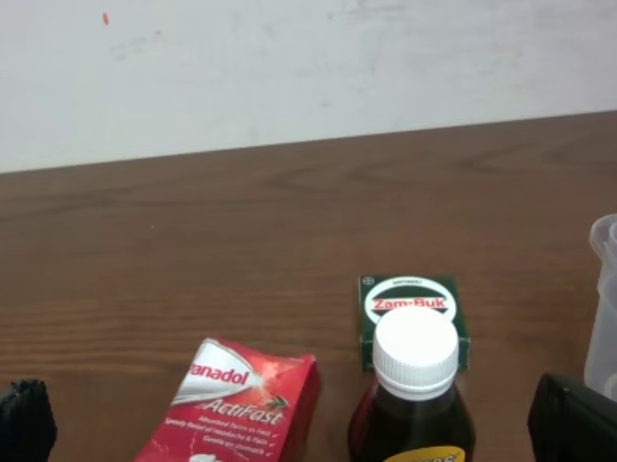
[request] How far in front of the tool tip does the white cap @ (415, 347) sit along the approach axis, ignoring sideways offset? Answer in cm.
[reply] 7.0
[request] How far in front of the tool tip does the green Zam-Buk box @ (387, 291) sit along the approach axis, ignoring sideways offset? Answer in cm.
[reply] 20.6
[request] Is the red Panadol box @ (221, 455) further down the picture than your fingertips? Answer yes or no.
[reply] Yes
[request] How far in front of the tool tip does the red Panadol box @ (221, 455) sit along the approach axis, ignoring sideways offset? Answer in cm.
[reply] 9.3
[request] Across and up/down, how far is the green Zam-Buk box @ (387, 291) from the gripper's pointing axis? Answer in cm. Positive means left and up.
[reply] [-7.1, -11.3]
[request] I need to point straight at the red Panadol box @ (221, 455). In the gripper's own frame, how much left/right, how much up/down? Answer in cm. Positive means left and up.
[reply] [2.6, -12.8]
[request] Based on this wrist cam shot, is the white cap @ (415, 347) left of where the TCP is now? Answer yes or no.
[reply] No
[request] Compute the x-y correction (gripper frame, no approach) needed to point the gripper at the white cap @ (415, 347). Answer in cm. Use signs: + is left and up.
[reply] [-4.9, -4.5]
